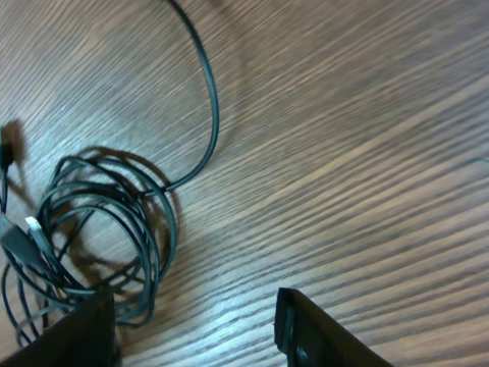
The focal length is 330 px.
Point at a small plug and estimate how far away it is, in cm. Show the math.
Position in the image: (3, 149)
Edges: (0, 126), (4, 171)
Size in pixels = sqrt((4 - 0)^2 + (171 - 126)^2) = 45 px
Actual size ≈ 3.1 cm
Depth = focal length * actual size / size in pixels = 330 * 3.1 / 45 = 22.7 cm
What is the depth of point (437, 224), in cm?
15.7
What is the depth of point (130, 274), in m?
0.226
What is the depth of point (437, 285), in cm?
16.7
